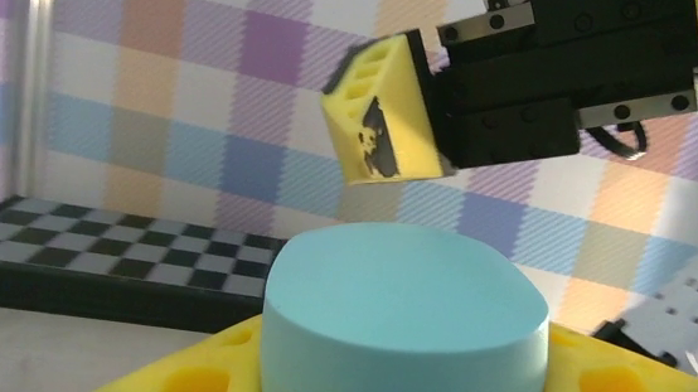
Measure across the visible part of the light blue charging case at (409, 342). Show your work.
Physical size ≈ 3.5 cm
Endpoints: (262, 342), (547, 342)
Size in pixels = 547 − 262 = 285 px
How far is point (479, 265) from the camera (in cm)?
7.7
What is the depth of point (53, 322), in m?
0.484
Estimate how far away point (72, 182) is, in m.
0.745
